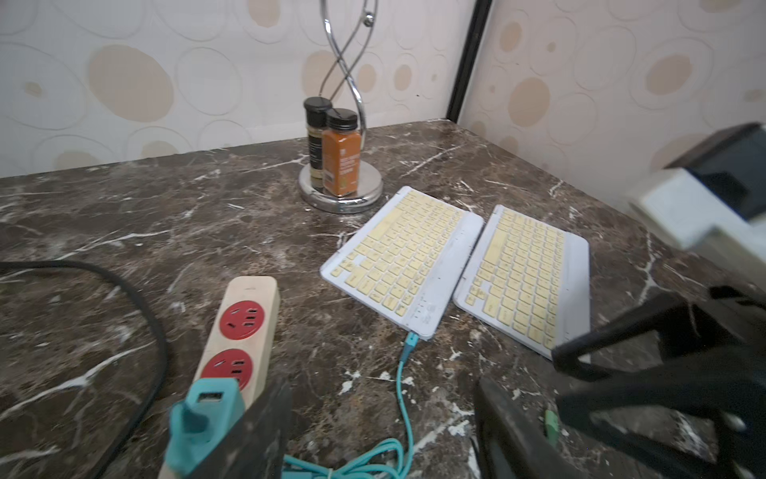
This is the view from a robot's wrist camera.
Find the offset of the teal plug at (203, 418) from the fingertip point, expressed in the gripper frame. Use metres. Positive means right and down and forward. (-0.095, +0.057, +0.026)
